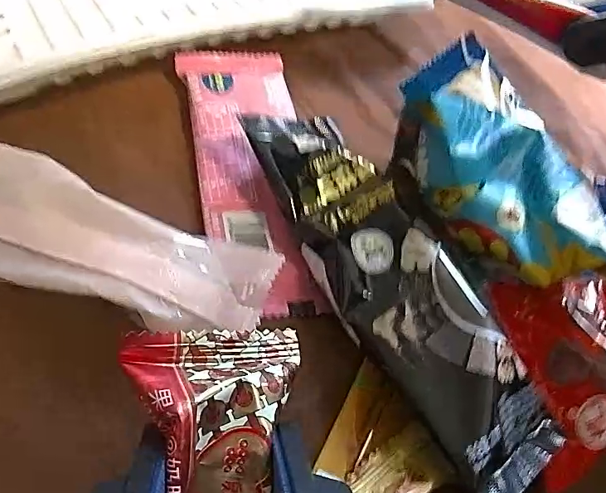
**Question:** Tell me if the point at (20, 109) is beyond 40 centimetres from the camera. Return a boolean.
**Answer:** false

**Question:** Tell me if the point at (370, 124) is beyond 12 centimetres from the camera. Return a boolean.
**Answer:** true

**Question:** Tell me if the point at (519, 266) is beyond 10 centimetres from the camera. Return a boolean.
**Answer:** true

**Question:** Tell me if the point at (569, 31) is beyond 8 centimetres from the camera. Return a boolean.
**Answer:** true

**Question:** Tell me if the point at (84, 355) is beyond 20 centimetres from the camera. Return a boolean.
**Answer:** false

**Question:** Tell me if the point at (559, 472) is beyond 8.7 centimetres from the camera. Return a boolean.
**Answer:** true

